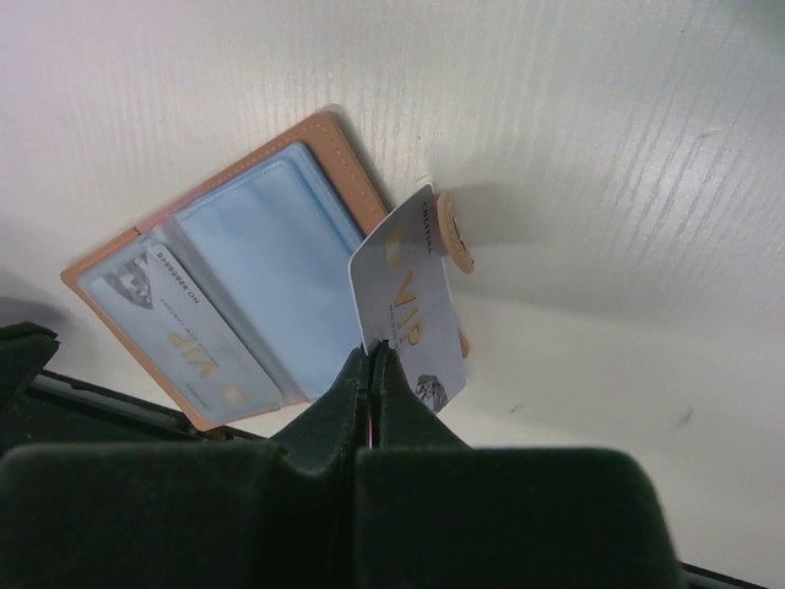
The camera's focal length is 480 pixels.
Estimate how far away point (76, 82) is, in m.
0.168
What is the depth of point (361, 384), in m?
0.114
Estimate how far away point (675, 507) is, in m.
0.203
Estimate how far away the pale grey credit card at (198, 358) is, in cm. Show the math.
Real size ≈ 9.2 cm
Edges: (119, 259), (244, 415)
Size in pixels = √((244 - 119)² + (415 - 259)²) = 200 px
Distance from the camera = focal length · real size / size in pixels = 480 · 9.2 / 200 = 22.1 cm
